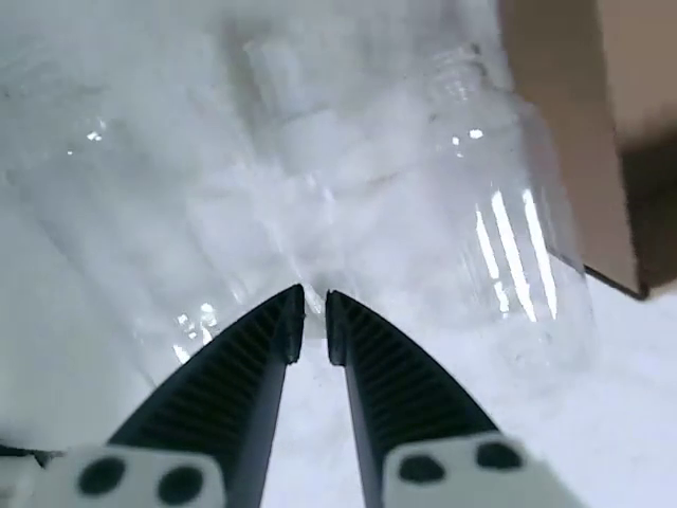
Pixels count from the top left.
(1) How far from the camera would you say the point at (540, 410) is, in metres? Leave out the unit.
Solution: 0.219
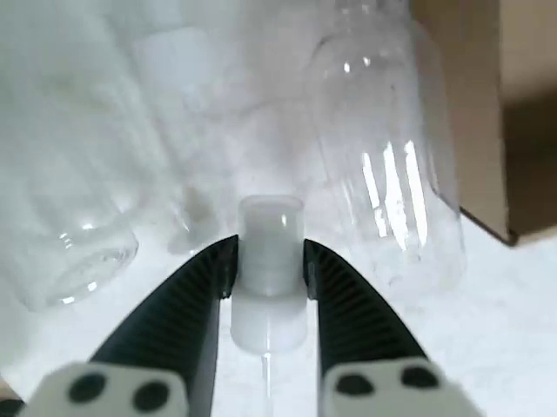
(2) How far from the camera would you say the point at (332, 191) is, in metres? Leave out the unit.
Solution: 0.172
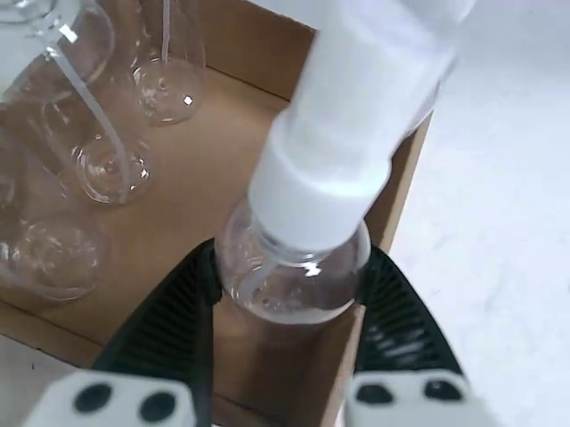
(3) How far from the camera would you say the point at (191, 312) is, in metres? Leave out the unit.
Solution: 0.104
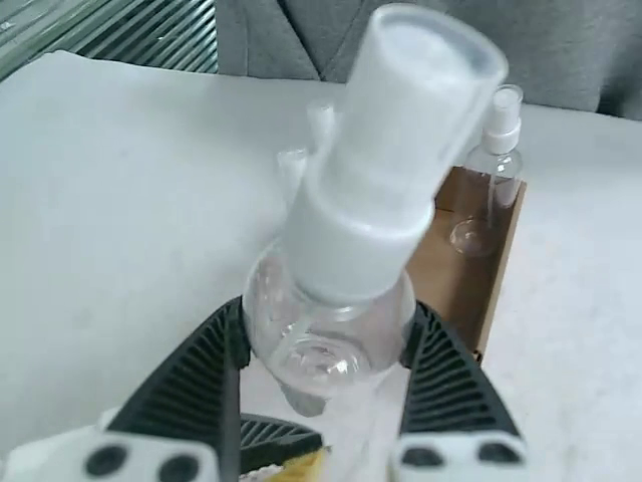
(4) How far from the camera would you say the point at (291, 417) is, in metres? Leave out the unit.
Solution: 0.311
